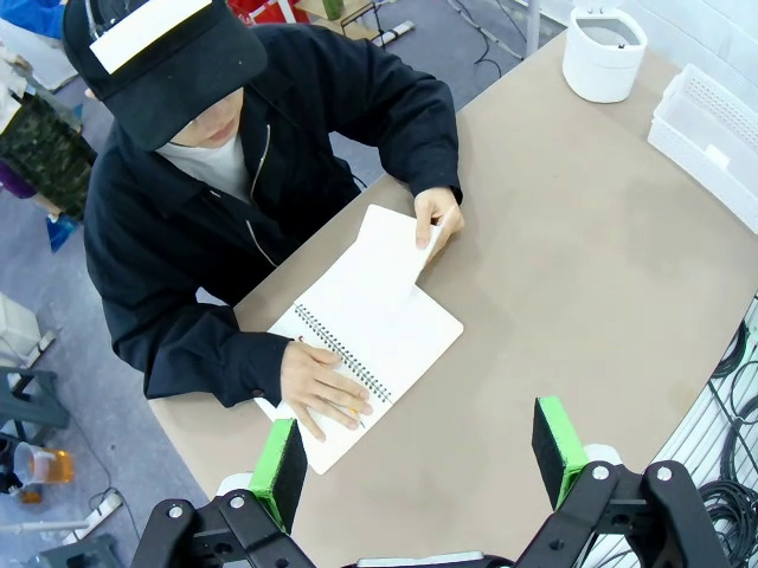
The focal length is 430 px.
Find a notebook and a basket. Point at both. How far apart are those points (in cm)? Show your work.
Notebook: pixel (367, 312), depth ≈ 60.9 cm
Basket: pixel (704, 127), depth ≈ 60.8 cm
Difference across the image ≈ 72.2 cm
Depth difference = 60.9 - 60.8 = 0.1 cm
Straight-line distance = sqrt(difference across the image^2 + depth difference^2) = sqrt(72.2^2 + 0.1^2) = 72.2 cm
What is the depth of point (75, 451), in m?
1.52
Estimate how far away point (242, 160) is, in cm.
58.8
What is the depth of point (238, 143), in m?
0.56
